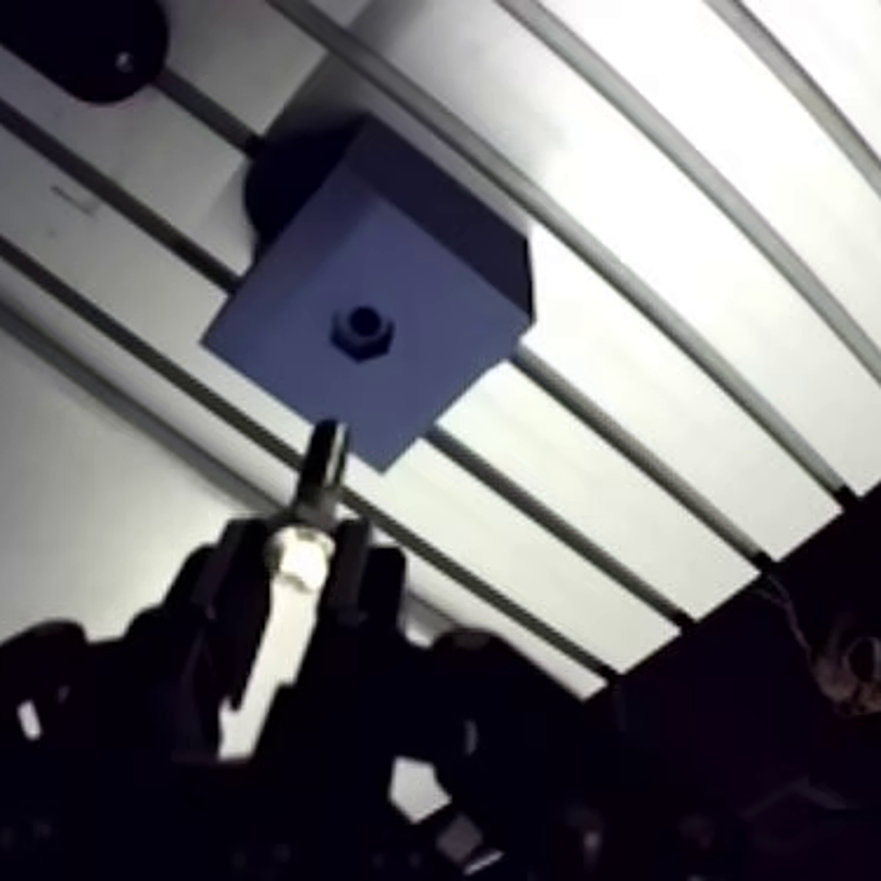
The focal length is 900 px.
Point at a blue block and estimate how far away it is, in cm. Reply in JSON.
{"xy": [376, 312], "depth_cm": 27.7}
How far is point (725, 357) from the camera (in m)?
0.343
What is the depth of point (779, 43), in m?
0.278
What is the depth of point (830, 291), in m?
0.329
